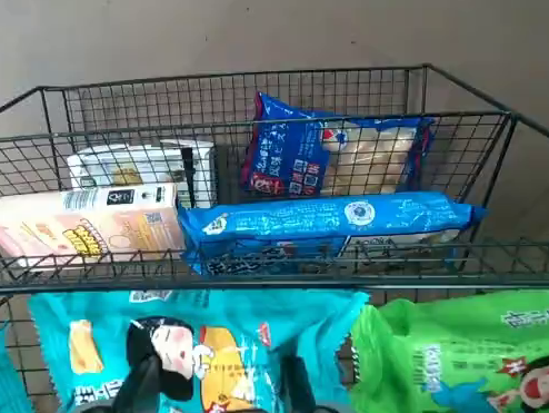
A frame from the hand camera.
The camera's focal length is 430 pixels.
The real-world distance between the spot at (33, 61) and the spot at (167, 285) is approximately 46 centimetres.
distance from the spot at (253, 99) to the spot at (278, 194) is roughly 11 centimetres
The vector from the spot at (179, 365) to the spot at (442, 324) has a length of 9 centimetres.
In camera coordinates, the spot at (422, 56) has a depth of 49 centimetres.
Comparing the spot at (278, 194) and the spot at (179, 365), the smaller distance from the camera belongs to the spot at (179, 365).
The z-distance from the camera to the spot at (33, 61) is 49 centimetres.
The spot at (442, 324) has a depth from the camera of 15 centimetres.
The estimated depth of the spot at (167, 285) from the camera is 14 centimetres.
